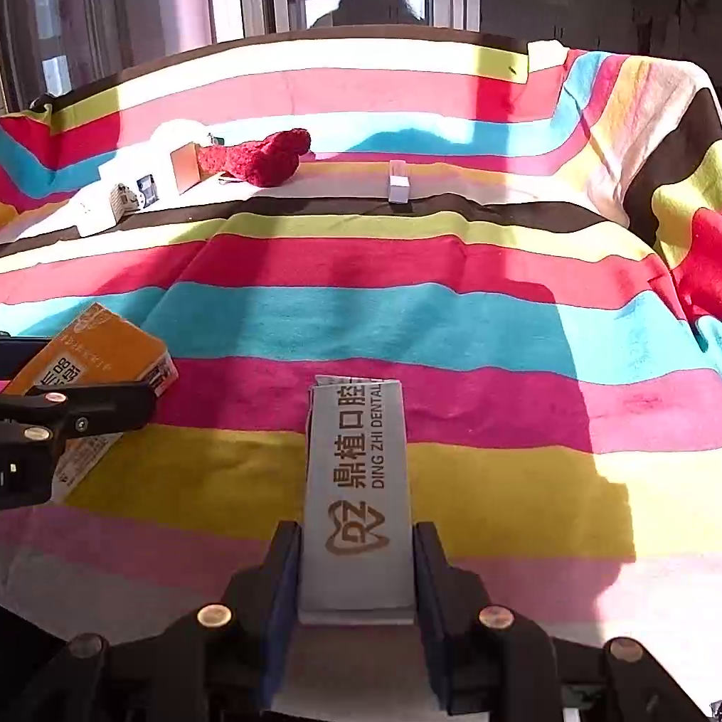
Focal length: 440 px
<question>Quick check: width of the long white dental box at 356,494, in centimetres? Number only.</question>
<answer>2.9</answer>
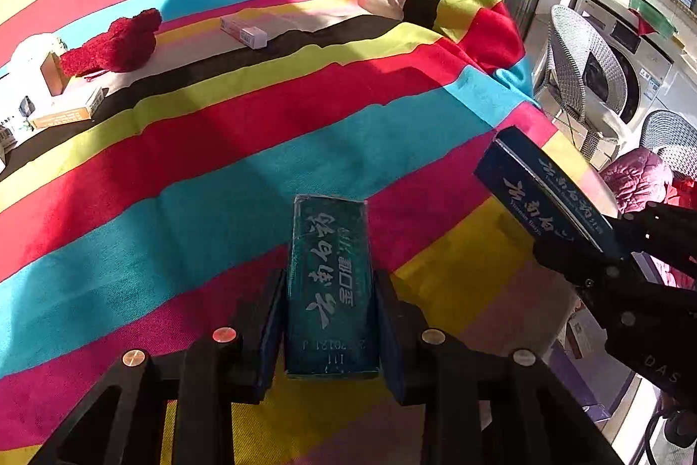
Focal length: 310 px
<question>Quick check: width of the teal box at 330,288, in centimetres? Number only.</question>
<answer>2.9</answer>
